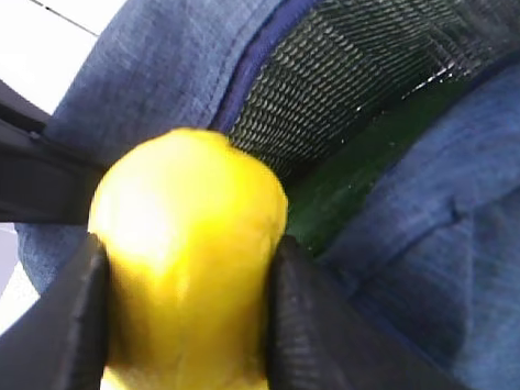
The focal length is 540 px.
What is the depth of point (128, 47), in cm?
15.0
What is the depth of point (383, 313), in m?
0.127
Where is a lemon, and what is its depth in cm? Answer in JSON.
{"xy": [188, 212], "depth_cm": 9.7}
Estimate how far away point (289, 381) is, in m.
0.094
